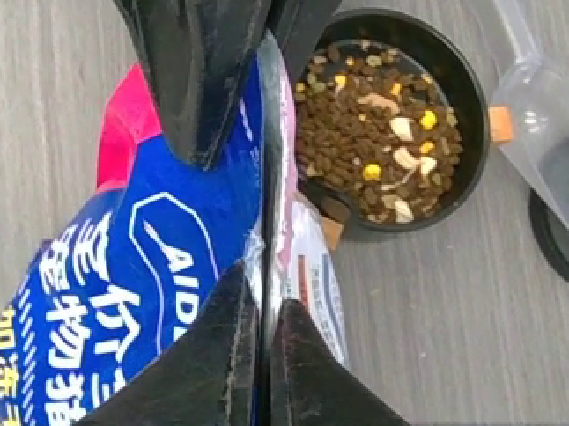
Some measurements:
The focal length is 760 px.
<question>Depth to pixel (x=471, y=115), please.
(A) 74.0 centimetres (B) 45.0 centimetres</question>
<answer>B</answer>
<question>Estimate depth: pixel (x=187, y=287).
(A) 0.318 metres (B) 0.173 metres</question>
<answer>B</answer>
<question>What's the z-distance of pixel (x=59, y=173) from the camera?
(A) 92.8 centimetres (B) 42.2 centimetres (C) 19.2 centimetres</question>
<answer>B</answer>
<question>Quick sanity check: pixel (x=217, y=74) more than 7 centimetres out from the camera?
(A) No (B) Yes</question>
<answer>B</answer>
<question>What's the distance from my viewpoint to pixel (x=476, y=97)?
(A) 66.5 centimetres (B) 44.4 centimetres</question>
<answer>B</answer>
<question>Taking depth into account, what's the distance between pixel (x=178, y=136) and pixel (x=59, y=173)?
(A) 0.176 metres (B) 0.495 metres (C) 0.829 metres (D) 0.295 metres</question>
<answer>D</answer>
